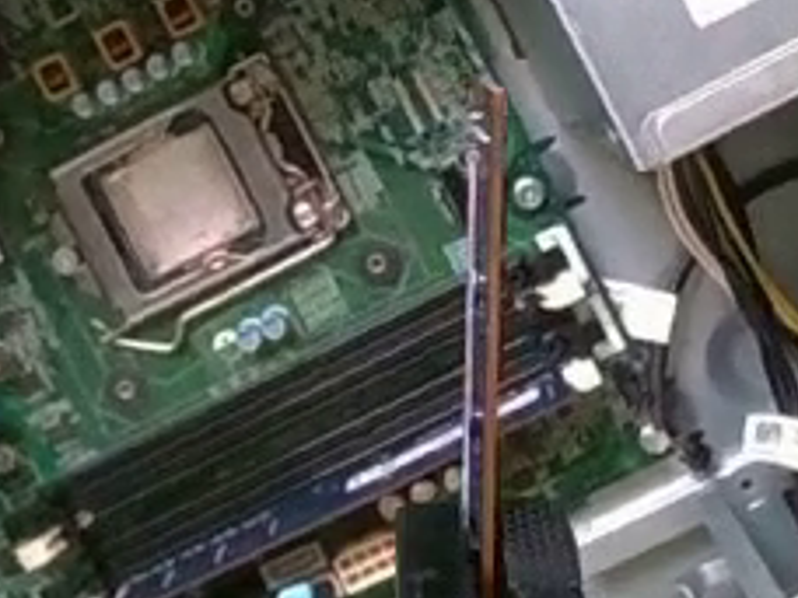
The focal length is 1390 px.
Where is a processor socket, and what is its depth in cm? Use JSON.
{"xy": [208, 201], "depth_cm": 35.9}
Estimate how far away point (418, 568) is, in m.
0.14
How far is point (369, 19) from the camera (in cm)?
35.9
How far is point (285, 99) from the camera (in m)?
0.36
